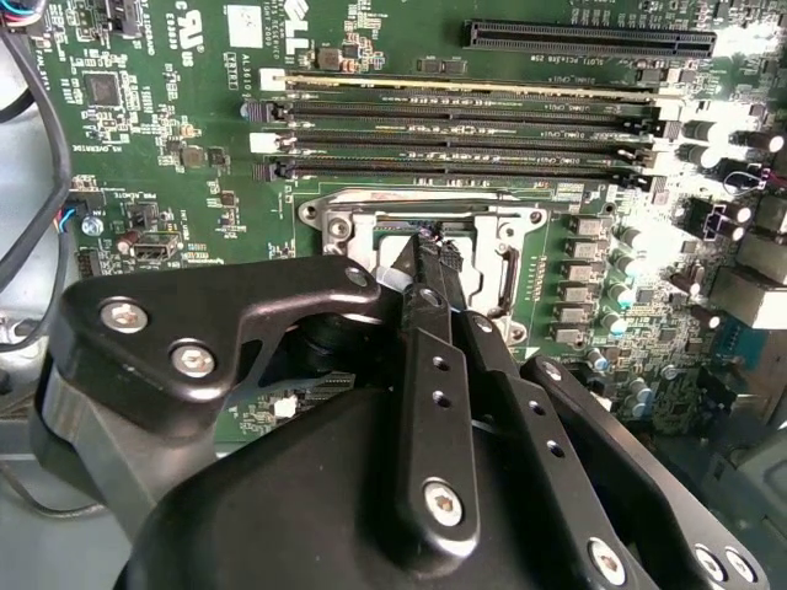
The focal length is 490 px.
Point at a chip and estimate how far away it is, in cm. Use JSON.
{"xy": [102, 86], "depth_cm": 17.4}
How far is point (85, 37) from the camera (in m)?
0.17
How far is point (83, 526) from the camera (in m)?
0.20
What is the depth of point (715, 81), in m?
0.19
